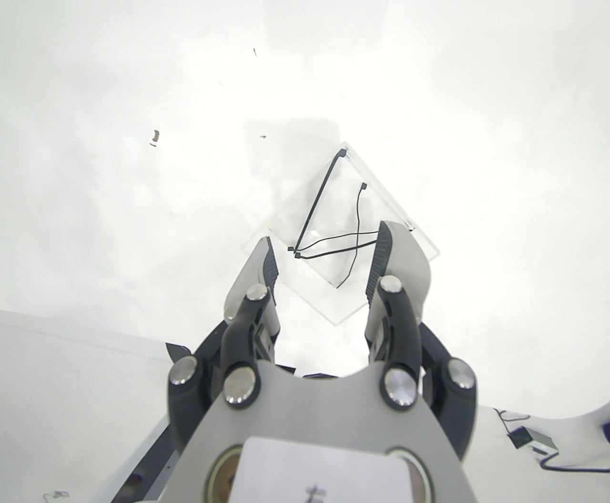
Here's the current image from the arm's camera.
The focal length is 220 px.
At what distance from the camera does the surface at (78, 118) appear, in cm? Answer: 14.8 centimeters
Range to the surface at (503, 399), in cm? Answer: 26.9 centimeters
Find the distance between the surface at (96, 273) and the camera. Answer in cm. Answer: 20.1 centimeters
depth of the surface at (315, 118)
Answer in cm. Answer: 14.5 centimeters
The surface at (287, 204) or the surface at (508, 448): which one is farther away from the camera? Answer: The surface at (508, 448)
What's the straight distance from the surface at (96, 273) over to the surface at (315, 118), in cm? Answer: 24.6 centimeters
Using depth, how far is the surface at (78, 118) from the surface at (508, 448), in cm? Answer: 237.7 centimeters
